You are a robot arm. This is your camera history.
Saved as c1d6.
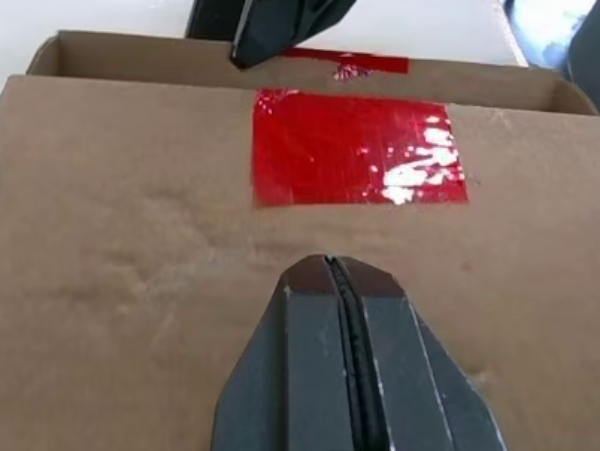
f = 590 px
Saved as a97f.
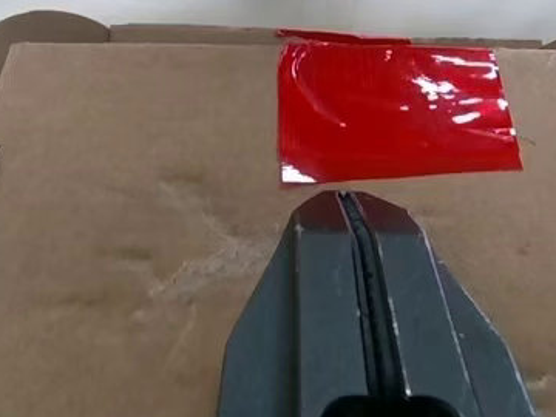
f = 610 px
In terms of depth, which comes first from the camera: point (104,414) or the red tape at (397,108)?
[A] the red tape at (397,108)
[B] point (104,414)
[B]
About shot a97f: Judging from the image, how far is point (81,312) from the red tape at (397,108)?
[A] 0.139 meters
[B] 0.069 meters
[B]
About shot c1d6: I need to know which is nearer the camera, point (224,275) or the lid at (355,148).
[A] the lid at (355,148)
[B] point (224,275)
[B]
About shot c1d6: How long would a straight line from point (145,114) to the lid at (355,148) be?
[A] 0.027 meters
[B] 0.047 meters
[B]
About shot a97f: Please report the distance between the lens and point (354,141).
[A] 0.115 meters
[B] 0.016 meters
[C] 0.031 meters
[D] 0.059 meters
[A]
